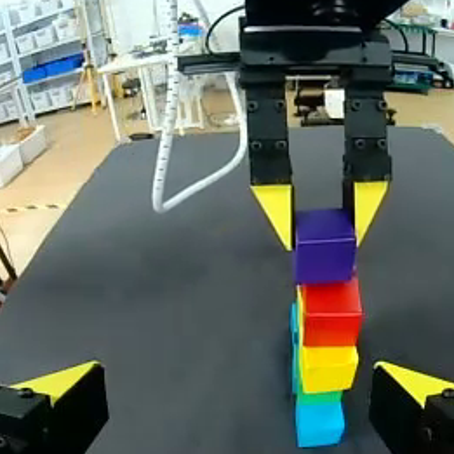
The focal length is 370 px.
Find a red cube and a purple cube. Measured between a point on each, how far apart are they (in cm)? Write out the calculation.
Red cube: pixel (331, 308), depth: about 19.0 cm
Purple cube: pixel (322, 233), depth: about 18.6 cm
Gap in the image plane: about 4.0 cm
Depth gap = 19.0 - 18.6 = 0.4 cm
Distance = sqrt(gap in the image plane^2 + depth gap^2) = sqrt(4.0^2 + 0.4^2) = 4.0 cm
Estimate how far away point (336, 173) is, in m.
0.550
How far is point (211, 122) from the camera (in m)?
3.079
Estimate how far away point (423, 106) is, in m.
3.131
